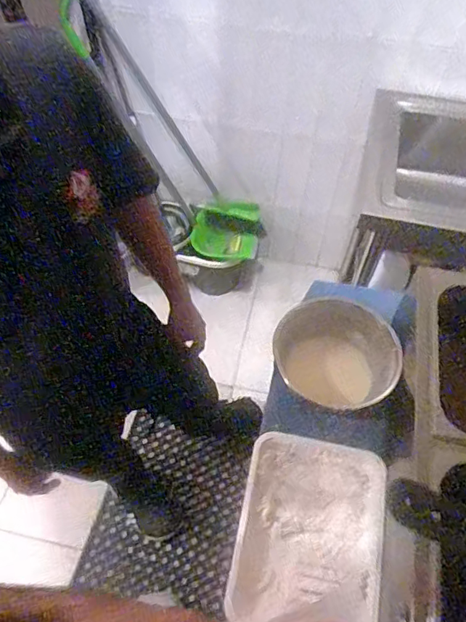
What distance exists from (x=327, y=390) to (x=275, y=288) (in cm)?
114.3

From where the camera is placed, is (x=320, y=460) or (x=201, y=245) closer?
(x=320, y=460)

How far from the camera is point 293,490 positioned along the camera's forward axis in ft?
2.40

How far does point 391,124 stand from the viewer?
1518mm

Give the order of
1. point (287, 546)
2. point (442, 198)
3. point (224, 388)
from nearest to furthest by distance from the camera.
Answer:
point (287, 546), point (442, 198), point (224, 388)

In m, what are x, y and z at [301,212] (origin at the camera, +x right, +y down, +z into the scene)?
(0.264, -0.378, 1.880)

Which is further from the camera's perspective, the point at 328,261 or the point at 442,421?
the point at 328,261

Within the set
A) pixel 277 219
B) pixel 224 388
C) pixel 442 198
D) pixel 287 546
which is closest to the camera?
pixel 287 546

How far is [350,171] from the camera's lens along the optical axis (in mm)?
1730

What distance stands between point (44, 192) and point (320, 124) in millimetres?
1281

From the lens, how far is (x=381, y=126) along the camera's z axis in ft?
5.05

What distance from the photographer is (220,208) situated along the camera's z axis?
71.10 inches

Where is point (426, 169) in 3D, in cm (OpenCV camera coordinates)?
(62.0, -45.2, 156.3)

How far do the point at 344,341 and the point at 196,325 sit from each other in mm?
306

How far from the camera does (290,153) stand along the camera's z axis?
170.1cm

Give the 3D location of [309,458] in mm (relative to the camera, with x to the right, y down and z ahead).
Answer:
(116, 224, 744)

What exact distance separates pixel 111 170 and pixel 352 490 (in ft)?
1.88

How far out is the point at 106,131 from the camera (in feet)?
1.94

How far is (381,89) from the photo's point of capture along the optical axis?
146.6cm

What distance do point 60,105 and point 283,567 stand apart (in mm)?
662

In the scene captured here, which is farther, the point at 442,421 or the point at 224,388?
the point at 224,388

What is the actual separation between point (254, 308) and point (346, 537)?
1337 mm

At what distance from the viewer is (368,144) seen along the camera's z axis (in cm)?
161.4
